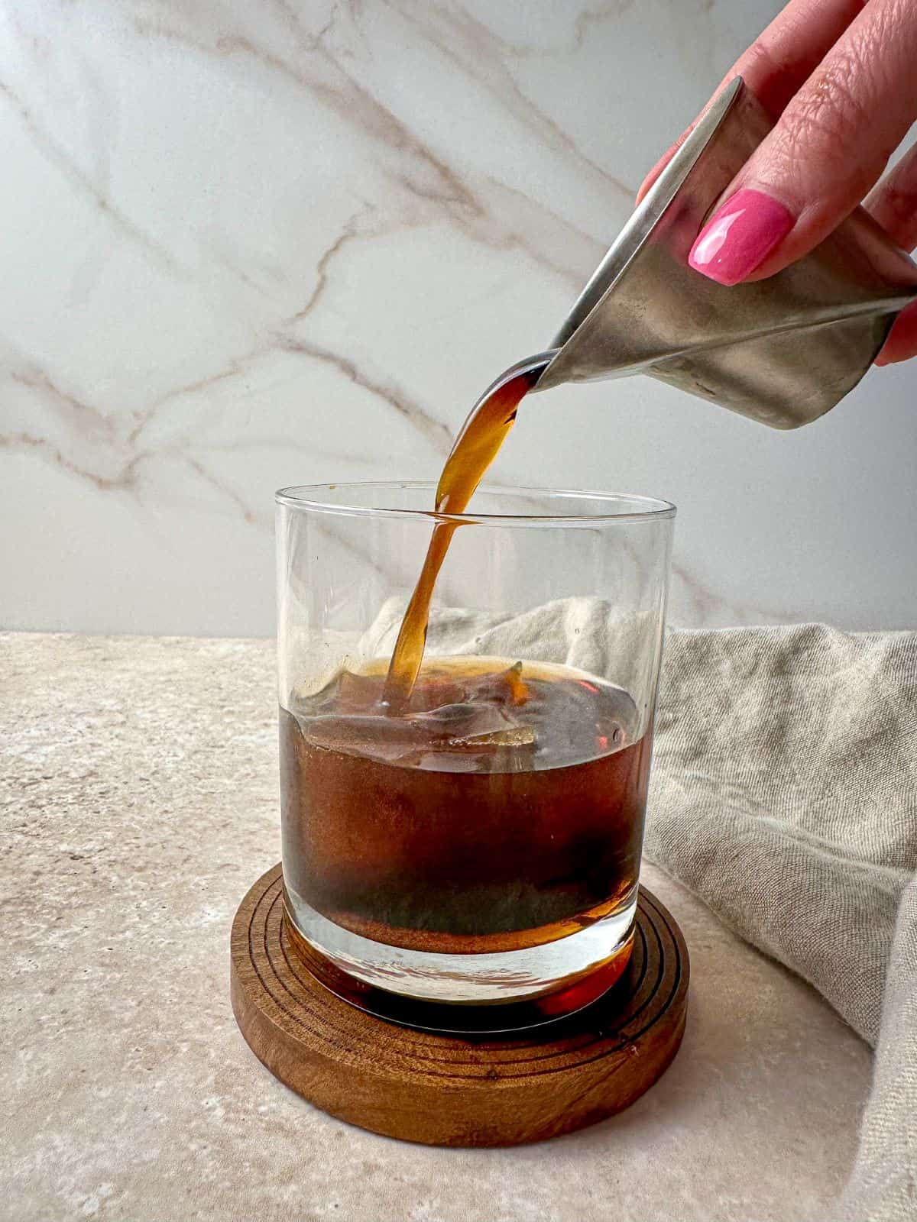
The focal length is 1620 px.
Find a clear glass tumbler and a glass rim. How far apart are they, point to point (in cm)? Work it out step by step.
Clear glass tumbler: at (474, 751), depth: about 32.0 cm
Glass rim: at (494, 519), depth: about 31.1 cm
Gap across the image: about 4.5 cm
Depth gap = 32.0 - 31.1 = 0.9 cm
Total distance = sqrt(gap across the image^2 + depth gap^2) = sqrt(4.5^2 + 0.9^2) = 4.6 cm
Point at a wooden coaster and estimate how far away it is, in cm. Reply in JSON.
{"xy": [452, 1063], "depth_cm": 32.1}
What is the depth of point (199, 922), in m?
0.392
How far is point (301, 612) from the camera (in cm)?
34.2
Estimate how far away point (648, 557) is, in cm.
33.1
